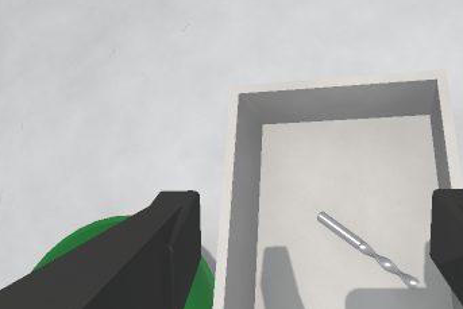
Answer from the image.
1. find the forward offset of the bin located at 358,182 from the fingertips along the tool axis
Roughly 13.0 cm.
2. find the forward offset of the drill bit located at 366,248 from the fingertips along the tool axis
Roughly 10.7 cm.
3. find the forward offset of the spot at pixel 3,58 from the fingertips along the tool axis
Roughly 24.9 cm.
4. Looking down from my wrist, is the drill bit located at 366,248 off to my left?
no
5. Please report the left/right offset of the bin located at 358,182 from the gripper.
Probably 3.5 cm right.
